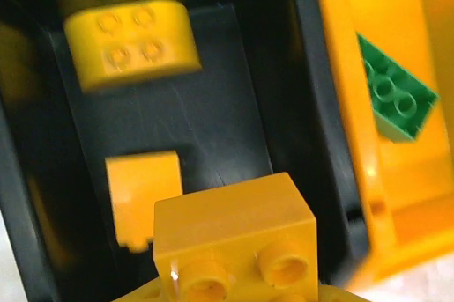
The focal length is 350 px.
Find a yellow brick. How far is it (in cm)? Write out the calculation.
Position in the image: (146, 179)
Edge pixels: (141, 155), (151, 240)
Size in the image = √((151 - 141)² + (240 - 155)²) = 86 px
Real size ≈ 4.0 cm
Depth = focal length · real size / size in the image = 350 · 4.0 / 86 = 16.3 cm
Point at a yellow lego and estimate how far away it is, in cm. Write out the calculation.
Position in the image: (234, 246)
Edge pixels: (170, 300), (316, 267)
Size in the image = √((316 - 170)² + (300 - 267)²) = 150 px
Real size ≈ 3.0 cm
Depth = focal length · real size / size in the image = 350 · 3.0 / 150 = 7.0 cm
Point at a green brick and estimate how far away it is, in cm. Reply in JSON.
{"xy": [404, 101], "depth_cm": 19.8}
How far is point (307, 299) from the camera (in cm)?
7.7
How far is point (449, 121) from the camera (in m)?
0.222
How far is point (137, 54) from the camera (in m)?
0.166
